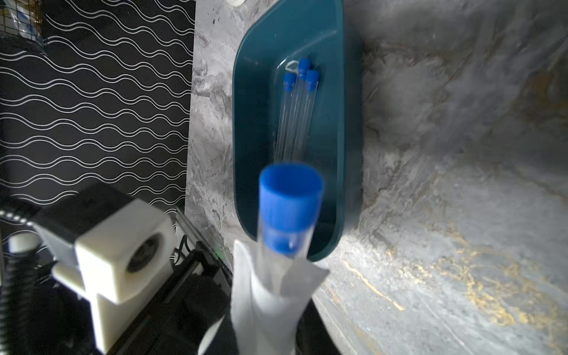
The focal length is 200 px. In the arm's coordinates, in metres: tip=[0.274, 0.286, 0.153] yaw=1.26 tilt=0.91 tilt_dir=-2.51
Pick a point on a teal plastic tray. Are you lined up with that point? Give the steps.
Teal plastic tray: pixel (302, 28)
Going straight down, the gripper lands at: (383, 232)
Offset right in the picture ≈ -0.072 m
Offset up in the picture ≈ 0.207 m
Picture right, in the arm's axes = (cos(yaw), sin(yaw)) = (cos(1.26), sin(1.26)) = (0.306, 0.952)
Picture up, in the arm's axes = (-sin(yaw), cos(yaw)) = (-0.952, 0.306)
Move = offset right · picture right + offset up · picture up = -0.072 · (0.306, 0.952) + 0.207 · (-0.952, 0.306) = (-0.219, -0.005) m
Goal = tip + move = (0.274, 0.286) + (-0.219, -0.005) = (0.055, 0.281) m
Length of the move = √((-0.219)² + (-0.005)²) = 0.219 m
Lined up (within 0.02 m)? 0.219 ≥ 0.02, so no
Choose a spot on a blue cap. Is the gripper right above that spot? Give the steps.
Blue cap: pixel (312, 77)
Going straight down, the gripper lands at: (383, 232)
Offset right in the picture ≈ -0.072 m
Offset up in the picture ≈ 0.162 m
Picture right, in the arm's axes = (cos(yaw), sin(yaw)) = (cos(1.26), sin(1.26)) = (0.306, 0.952)
Picture up, in the arm's axes = (-sin(yaw), cos(yaw)) = (-0.952, 0.306)
Move = offset right · picture right + offset up · picture up = -0.072 · (0.306, 0.952) + 0.162 · (-0.952, 0.306) = (-0.176, -0.019) m
Goal = tip + move = (0.274, 0.286) + (-0.176, -0.019) = (0.098, 0.267) m
Length of the move = √((-0.176)² + (-0.019)²) = 0.177 m
Lined up (within 0.02 m)? 0.177 ≥ 0.02, so no
